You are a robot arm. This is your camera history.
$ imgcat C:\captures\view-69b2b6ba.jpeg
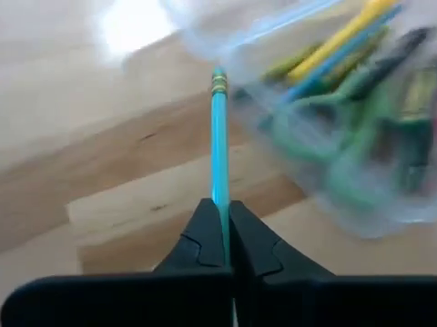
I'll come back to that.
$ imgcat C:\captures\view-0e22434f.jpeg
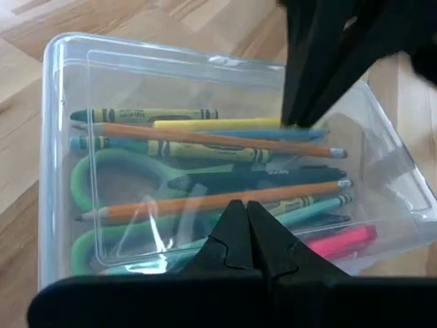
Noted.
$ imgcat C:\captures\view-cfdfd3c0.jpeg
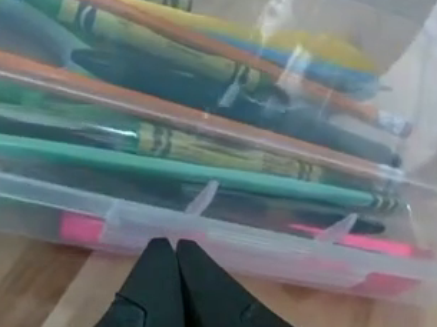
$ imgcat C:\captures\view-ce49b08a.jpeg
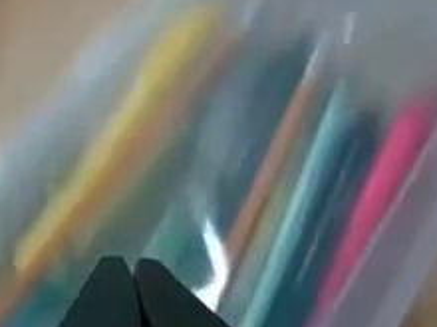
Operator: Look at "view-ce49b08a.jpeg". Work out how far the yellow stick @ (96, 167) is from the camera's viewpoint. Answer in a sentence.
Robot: The depth at the yellow stick @ (96, 167) is 0.238 m.
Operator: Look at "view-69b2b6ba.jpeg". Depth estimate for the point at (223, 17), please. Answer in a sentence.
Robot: The distance between the lens and the point at (223, 17) is 0.242 m.
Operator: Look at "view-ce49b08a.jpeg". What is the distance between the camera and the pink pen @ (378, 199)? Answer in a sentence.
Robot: Along the camera's viewing axis, the pink pen @ (378, 199) is 0.258 m out.
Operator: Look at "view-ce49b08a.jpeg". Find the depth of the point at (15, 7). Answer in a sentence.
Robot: The point at (15, 7) is at a depth of 0.263 m.
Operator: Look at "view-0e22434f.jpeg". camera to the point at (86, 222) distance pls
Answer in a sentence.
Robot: The range from the camera to the point at (86, 222) is 0.145 m.
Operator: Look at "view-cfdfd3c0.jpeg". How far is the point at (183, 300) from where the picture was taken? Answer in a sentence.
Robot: The point at (183, 300) lies at roughly 0.080 m from the camera.
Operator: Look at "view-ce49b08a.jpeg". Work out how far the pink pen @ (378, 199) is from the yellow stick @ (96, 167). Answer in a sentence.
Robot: In the real scene, the pink pen @ (378, 199) and the yellow stick @ (96, 167) are separated by 0.107 m, point to point.
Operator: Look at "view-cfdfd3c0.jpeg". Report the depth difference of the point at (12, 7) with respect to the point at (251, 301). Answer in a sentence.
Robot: Relative to the point at (251, 301), the point at (12, 7) is further back by 0.096 m.
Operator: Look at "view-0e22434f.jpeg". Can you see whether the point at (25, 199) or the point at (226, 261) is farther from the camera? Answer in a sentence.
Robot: Given the point at (25, 199) and the point at (226, 261), the farther one from the lens is the point at (25, 199).
